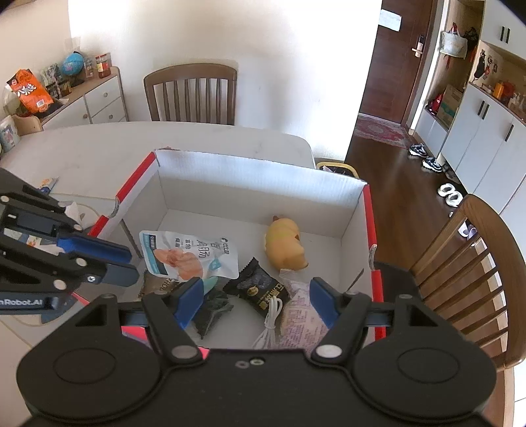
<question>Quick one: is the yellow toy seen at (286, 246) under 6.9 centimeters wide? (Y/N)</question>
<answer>Y</answer>
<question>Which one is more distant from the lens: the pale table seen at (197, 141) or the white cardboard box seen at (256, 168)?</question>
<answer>The pale table, I'd say.</answer>
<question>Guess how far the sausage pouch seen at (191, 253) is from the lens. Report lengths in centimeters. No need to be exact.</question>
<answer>It's 26 centimeters away.</answer>
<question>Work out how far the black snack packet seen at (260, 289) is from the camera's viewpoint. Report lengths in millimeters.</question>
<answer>Close to 257 millimeters.</answer>
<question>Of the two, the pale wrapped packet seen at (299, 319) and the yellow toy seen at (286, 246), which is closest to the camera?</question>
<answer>The pale wrapped packet, I think.</answer>
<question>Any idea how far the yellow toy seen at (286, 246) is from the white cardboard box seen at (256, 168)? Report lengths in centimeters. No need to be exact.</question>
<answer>Just about 10 centimeters.</answer>
